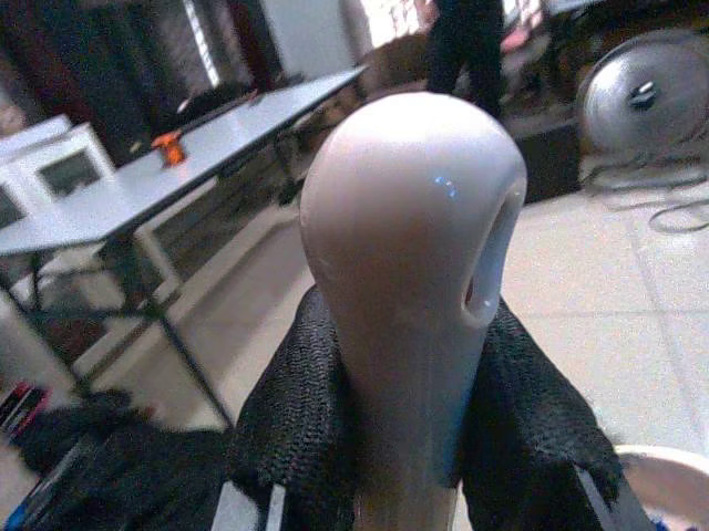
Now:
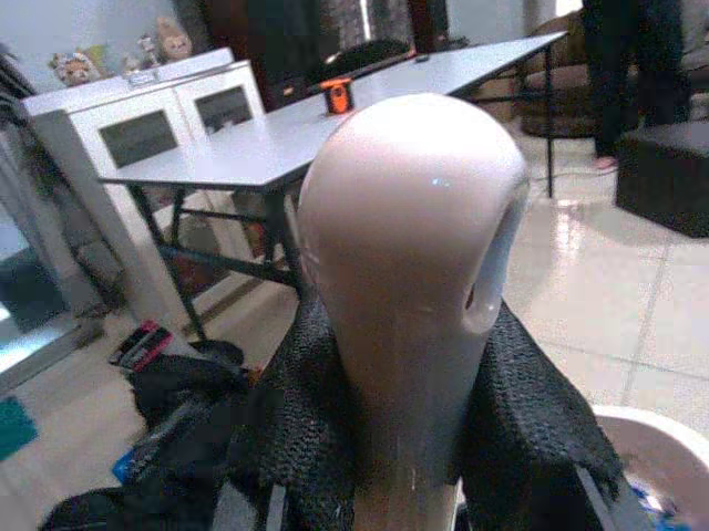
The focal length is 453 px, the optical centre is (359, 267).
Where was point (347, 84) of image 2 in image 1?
[179, 137]
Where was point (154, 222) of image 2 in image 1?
[16, 295]
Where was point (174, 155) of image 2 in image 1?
[23, 225]
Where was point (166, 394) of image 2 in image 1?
[56, 443]
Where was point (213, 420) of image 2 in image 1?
[105, 453]
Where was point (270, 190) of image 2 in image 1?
[115, 239]
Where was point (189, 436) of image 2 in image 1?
[84, 473]
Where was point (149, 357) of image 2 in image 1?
[30, 418]
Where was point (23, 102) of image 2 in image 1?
out of view
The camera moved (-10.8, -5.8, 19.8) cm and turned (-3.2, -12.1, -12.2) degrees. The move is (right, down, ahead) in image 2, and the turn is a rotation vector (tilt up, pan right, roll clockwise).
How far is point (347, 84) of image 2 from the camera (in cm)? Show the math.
Match in image 1: (179, 137)
Lens distortion: small
Without the rotation = (179, 137) rotated by (3.2, 12.1, 12.2) degrees = (312, 93)
Disparity in x = 312 - 347 = -35 px
Pixels from centre = 312 - 359 = -47 px
Depth = (focal length × move right - pixels from centre × move ahead) / disparity = (453 × (-10.8) - (-47) × 19.8) / (-35) = (-4892.4 - (-930.6)) / (-35) = -3961.8 / (-35) = 113.2 cm
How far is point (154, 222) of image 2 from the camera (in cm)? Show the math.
Match in image 1: (16, 295)
Lens distortion: small
Without the rotation = (16, 295) rotated by (3.2, 12.1, 12.2) degrees = (150, 213)
Disparity in y = 213 - 222 = -9 px, too small to triangulate
Depth by eye ≈ 118.8 cm
